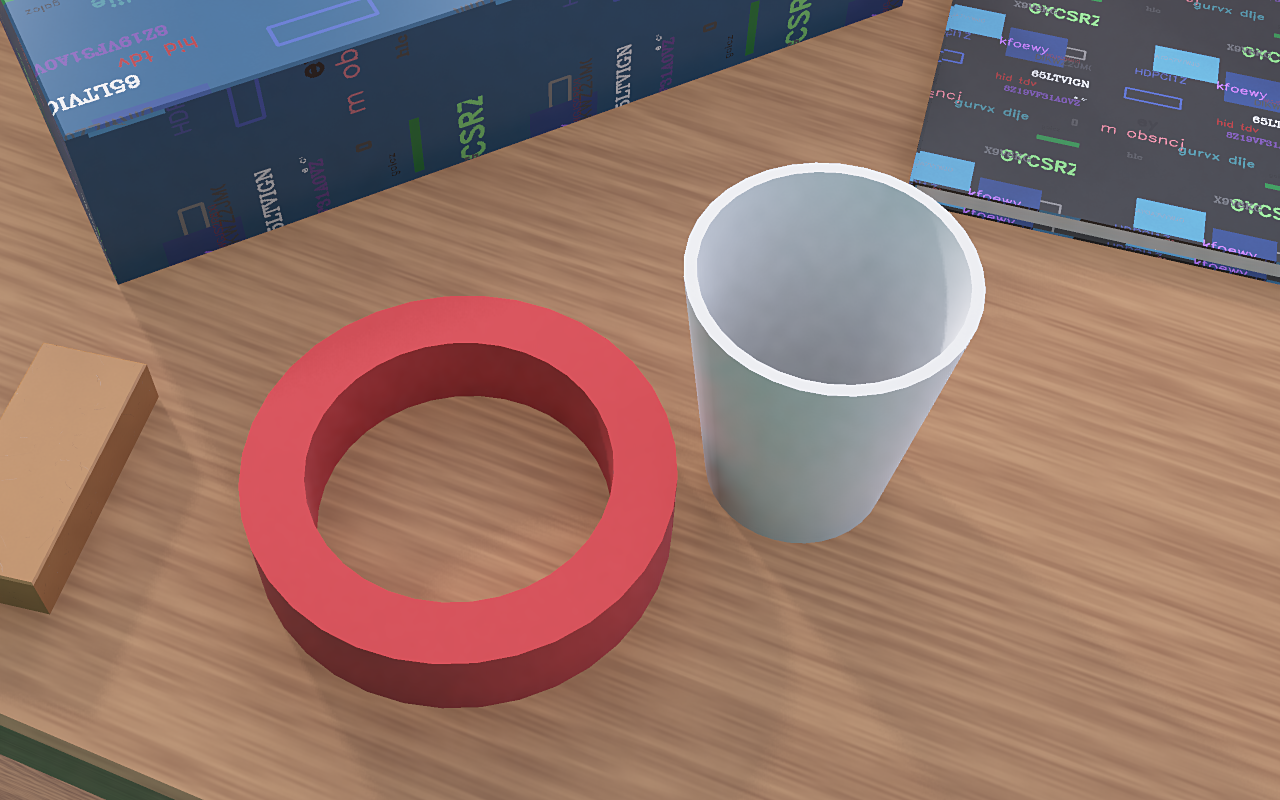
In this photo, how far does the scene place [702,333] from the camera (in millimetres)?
351

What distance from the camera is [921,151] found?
479mm

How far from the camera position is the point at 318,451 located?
15.85 inches

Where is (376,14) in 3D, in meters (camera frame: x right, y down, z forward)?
(-0.072, -0.105, 0.433)

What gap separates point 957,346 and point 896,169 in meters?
0.152

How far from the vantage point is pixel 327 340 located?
0.412 meters

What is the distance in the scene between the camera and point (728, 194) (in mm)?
371

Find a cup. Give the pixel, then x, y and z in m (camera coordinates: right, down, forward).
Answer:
(826,316), at (0.048, -0.022, 0.410)

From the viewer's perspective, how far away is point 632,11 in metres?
0.468

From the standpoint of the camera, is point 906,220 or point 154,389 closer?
point 906,220

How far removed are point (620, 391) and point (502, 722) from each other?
88 mm

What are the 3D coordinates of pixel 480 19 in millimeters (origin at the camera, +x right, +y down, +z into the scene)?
(-44, -106, 441)

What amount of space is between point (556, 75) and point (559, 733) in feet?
0.657

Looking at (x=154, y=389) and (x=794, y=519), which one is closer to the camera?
(x=794, y=519)

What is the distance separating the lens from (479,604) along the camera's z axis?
370 mm

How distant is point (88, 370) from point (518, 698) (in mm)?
143

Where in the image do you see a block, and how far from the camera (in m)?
[62, 463], 0.398 m

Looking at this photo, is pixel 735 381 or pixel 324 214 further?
pixel 324 214

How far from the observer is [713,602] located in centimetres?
39.9
